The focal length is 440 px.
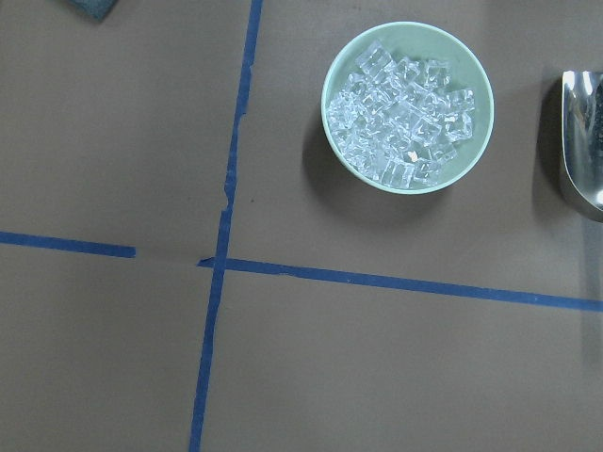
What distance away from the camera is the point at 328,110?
34.3cm

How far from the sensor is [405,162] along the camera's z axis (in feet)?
1.161

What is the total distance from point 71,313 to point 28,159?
136 mm

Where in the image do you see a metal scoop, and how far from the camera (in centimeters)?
[584, 141], 37.9 centimeters

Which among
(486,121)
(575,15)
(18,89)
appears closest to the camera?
(486,121)

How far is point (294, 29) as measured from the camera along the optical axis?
1.286ft

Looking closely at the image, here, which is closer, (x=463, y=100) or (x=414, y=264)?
(x=463, y=100)

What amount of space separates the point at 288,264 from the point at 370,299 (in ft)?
0.257

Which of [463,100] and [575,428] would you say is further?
[575,428]

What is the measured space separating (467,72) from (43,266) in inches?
15.16

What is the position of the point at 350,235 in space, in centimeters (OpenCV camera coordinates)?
(4.2, 1.0, 38.4)

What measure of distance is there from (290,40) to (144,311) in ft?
0.886

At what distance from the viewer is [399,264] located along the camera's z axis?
1.264 feet

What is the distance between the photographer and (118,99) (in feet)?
1.241

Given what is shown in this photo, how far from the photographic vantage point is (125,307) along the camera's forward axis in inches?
14.52

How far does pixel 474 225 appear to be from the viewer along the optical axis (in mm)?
392

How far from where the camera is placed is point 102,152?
37.5 centimetres

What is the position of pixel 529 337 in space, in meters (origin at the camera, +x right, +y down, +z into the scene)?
(0.202, 0.101, 0.389)
